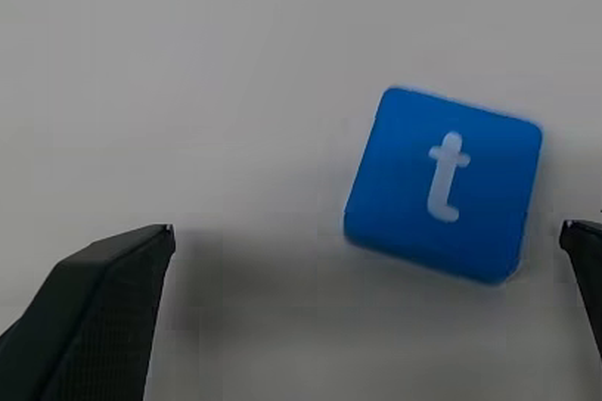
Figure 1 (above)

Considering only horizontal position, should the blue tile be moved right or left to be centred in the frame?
left

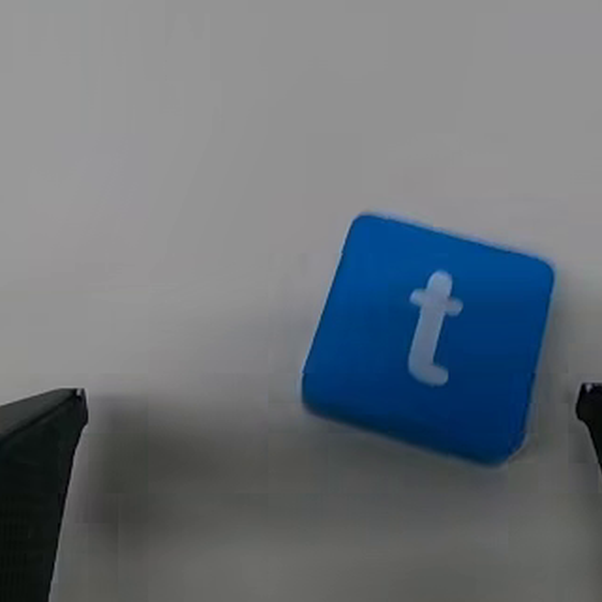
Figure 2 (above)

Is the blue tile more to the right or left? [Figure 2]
right

